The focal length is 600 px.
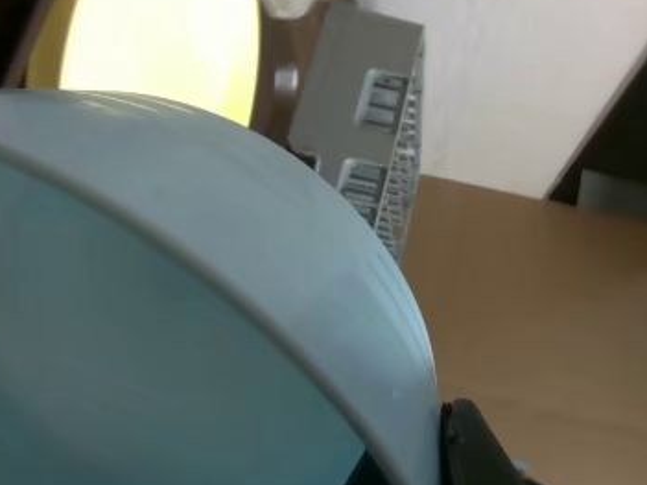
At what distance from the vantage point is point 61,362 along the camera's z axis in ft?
0.442

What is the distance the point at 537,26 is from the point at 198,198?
2.360 ft

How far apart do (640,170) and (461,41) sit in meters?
0.499

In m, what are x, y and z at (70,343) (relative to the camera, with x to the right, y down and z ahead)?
(-0.050, 0.020, 0.133)

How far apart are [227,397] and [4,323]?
0.150ft

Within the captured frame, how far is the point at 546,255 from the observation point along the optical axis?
1.148m

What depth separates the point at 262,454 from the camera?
0.135 meters

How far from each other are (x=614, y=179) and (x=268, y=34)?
923 mm

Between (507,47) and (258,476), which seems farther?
(507,47)

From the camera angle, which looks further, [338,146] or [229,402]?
[338,146]

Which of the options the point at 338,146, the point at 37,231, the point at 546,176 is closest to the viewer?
the point at 37,231

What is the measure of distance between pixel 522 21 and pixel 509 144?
0.363 m

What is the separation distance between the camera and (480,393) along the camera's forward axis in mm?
1098

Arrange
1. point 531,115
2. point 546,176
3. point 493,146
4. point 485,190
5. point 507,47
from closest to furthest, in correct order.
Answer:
point 507,47 < point 531,115 < point 493,146 < point 546,176 < point 485,190

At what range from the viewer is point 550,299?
1125mm

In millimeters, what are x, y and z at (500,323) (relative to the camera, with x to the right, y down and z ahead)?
(343, 157, 1127)

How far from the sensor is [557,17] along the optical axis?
65.7 cm

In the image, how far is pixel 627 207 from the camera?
1.150 meters

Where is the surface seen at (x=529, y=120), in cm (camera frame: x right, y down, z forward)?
(33.2, -19.6, 91.9)

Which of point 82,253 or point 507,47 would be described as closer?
point 82,253

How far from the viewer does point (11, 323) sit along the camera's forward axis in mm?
131

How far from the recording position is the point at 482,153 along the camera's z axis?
42.67 inches

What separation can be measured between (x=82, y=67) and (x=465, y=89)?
0.710 m
